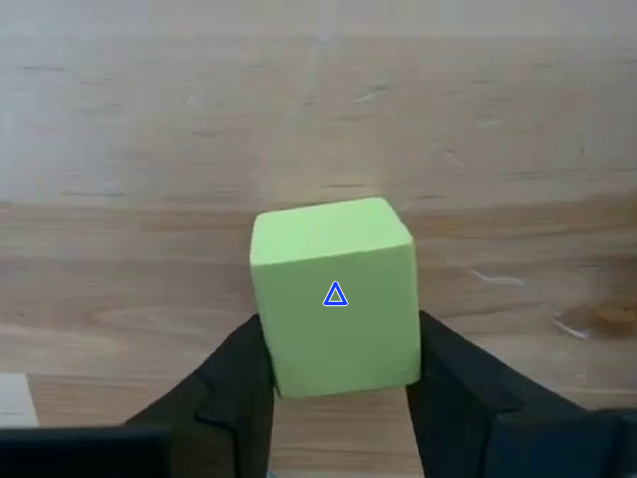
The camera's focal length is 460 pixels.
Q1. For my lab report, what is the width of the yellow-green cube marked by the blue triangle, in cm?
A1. The yellow-green cube marked by the blue triangle: about 3 cm.

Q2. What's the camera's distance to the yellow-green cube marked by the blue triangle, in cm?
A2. Roughly 8 cm.

